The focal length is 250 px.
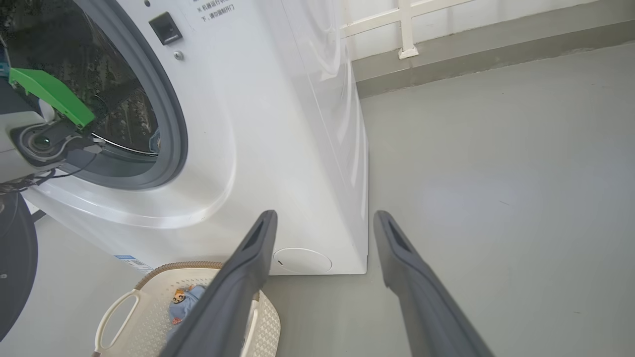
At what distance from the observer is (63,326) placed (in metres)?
0.587

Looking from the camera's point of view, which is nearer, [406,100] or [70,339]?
[70,339]

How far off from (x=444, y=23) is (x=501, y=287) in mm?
933

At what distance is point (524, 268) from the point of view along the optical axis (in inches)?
14.28

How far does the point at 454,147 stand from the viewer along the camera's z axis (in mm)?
596

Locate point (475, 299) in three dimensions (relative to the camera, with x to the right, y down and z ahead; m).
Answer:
(0.233, 0.179, 0.356)

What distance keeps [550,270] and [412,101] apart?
0.600 metres

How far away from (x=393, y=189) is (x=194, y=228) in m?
0.415

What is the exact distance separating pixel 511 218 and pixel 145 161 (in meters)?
0.625

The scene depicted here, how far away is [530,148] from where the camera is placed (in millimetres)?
518

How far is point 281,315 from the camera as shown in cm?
43.6

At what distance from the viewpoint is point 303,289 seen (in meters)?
0.458

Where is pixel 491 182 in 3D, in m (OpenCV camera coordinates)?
(0.353, 0.009, 0.490)

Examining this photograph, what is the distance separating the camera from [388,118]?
781mm

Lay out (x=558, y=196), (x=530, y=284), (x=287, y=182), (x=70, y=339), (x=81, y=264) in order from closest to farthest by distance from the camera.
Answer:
(x=287, y=182) < (x=530, y=284) < (x=558, y=196) < (x=70, y=339) < (x=81, y=264)

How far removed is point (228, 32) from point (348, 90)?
311mm

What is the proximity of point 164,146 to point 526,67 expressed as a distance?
100.4 centimetres

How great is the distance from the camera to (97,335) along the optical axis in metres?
0.362

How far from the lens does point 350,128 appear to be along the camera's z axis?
0.440m

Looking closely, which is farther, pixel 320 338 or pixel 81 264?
pixel 81 264

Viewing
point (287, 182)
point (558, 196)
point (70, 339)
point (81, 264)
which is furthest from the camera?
point (81, 264)

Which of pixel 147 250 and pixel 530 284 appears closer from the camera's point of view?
pixel 530 284

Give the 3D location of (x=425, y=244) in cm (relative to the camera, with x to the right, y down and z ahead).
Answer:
(19.7, 12.1, 44.4)
